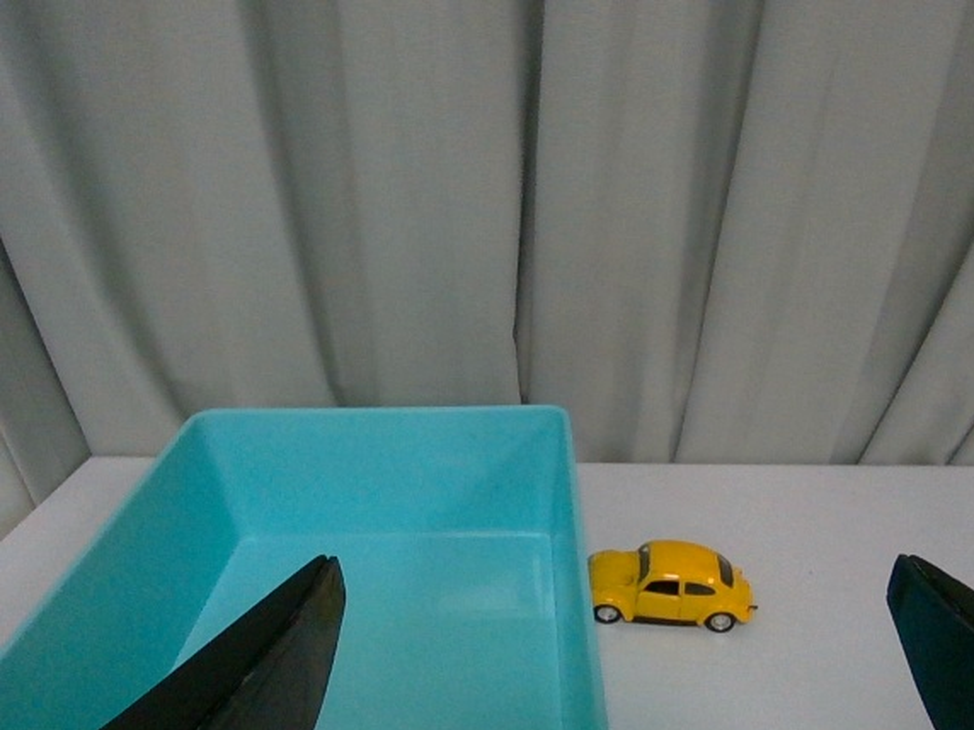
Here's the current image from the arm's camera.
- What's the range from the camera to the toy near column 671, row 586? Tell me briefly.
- Its depth is about 40.4 centimeters.
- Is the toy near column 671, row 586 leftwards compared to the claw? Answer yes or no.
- no
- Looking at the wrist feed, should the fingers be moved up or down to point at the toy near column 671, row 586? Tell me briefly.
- Down, in the image.
